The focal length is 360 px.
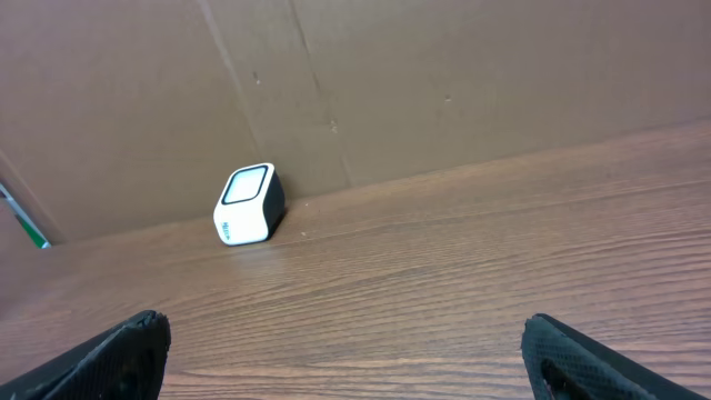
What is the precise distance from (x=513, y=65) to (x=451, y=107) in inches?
4.13

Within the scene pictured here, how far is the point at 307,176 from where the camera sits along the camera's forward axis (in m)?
0.674

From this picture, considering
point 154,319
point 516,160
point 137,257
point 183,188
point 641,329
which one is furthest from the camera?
point 183,188

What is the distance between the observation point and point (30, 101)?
2.334 ft

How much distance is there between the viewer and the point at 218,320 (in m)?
0.423

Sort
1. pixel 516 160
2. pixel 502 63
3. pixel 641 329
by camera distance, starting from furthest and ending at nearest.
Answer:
1. pixel 516 160
2. pixel 502 63
3. pixel 641 329

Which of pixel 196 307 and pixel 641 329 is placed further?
pixel 196 307

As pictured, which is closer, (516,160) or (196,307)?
(196,307)

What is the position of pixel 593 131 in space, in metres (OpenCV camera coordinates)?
(0.371, -0.103, 0.550)

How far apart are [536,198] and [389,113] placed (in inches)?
10.22

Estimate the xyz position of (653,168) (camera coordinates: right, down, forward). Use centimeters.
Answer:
(37.5, -3.8, 44.4)

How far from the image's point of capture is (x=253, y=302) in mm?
436

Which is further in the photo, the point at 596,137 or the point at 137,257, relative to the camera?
the point at 137,257

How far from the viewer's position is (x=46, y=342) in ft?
1.603

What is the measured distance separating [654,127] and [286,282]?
581 millimetres

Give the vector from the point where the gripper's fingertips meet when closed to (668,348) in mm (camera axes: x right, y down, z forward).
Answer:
(221, 70, 155)

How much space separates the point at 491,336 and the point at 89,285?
25.64 inches

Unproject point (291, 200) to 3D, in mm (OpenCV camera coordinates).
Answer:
(-116, 4, 694)

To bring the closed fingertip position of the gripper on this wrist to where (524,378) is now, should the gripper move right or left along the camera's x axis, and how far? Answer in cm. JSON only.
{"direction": "right", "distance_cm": 12.5}

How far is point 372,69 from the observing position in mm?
565

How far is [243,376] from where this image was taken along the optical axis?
337 mm

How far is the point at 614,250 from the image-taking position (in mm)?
344

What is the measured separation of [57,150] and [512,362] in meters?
0.921

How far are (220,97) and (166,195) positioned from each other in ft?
0.879

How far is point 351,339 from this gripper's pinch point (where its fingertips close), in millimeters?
264

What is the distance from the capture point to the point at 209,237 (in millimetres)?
648

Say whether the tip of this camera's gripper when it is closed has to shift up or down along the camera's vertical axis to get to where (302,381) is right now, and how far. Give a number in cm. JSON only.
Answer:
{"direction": "down", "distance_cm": 12.5}
